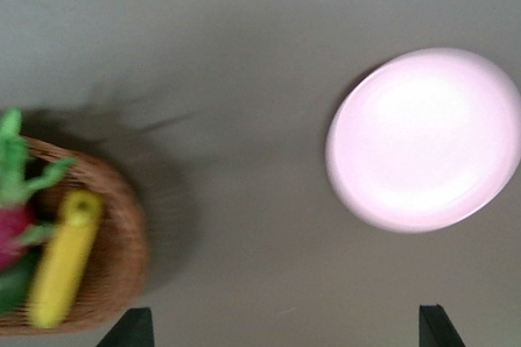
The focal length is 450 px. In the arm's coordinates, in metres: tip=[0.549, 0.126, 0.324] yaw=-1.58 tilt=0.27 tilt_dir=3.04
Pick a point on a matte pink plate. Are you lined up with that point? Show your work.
Matte pink plate: at (426, 137)
Spot straight below the gripper: (309, 88)
Gap right in the image ≈ 0.123 m
Gap up in the image ≈ -0.054 m
Image right, in the arm's axes = (cos(yaw), sin(yaw)) = (cos(-1.58), sin(-1.58)) = (-0.009, -1.000)
Image up, in the arm's axes = (-sin(yaw), cos(yaw)) = (1.000, -0.009)
Move = gap right * image right + gap up * image up = 0.123 * (-0.009, -1.000) + (-0.054) * (1.000, -0.009) = (-0.055, -0.123) m
New position = tip + move = (0.549, 0.126) + (-0.055, -0.123) = (0.494, 0.003) m
Length of the move = sqrt((-0.055)^2 + (-0.123)^2) = 0.135 m
Lined up (within 0.02 m)? 0.135 >= 0.02, so no
